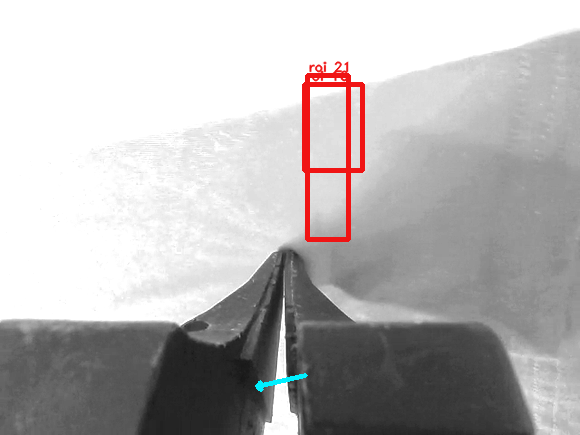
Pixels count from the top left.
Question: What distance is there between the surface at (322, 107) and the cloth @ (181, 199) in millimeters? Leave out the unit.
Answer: 73

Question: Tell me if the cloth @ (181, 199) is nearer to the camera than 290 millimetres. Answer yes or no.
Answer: yes

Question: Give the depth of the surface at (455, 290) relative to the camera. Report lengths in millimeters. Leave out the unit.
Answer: 129

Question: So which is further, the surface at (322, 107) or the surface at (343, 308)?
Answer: surface at (343, 308)

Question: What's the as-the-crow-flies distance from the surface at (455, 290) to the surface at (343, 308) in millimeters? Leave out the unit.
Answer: 45

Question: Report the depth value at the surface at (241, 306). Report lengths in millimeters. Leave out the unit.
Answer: 88

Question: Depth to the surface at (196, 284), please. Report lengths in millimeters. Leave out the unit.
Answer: 172

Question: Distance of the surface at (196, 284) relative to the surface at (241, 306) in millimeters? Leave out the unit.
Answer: 92

